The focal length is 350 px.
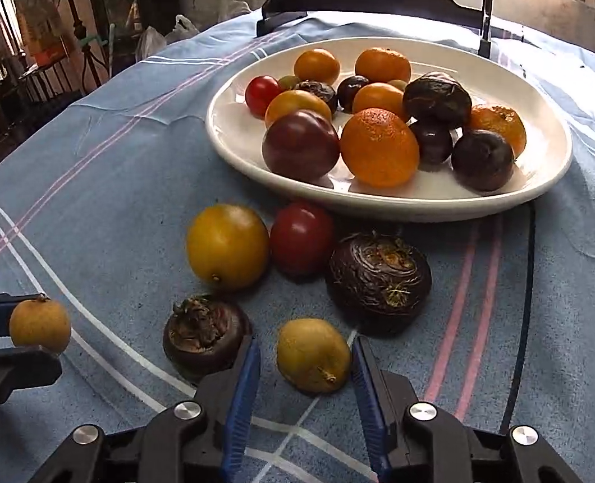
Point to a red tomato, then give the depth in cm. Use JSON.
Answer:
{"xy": [302, 236], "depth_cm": 14.4}

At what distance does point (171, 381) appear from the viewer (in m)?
0.130

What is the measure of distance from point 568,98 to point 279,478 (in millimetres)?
441

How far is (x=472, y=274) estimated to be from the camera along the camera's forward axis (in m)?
0.149

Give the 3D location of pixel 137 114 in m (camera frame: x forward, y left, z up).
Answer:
(0.321, 0.169, 0.136)

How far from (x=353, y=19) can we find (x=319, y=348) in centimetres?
56.0

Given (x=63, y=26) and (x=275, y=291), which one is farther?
(x=63, y=26)

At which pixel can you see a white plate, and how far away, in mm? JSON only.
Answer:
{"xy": [551, 164], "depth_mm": 157}

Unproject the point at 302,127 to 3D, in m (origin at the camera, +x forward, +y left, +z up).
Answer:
(0.171, -0.003, 0.059)

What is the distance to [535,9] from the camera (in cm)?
71.6

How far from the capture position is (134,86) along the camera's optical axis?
0.379 metres

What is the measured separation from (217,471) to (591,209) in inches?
9.14

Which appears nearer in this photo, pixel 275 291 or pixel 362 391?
pixel 362 391

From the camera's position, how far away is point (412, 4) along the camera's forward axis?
1.346ft

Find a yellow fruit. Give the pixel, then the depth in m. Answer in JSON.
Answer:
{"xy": [228, 245], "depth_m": 0.138}

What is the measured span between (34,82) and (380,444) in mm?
3699

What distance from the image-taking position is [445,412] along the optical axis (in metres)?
0.073

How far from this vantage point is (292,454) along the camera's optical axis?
0.104m

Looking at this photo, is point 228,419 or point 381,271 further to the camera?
point 381,271

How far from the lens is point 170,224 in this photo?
197 mm
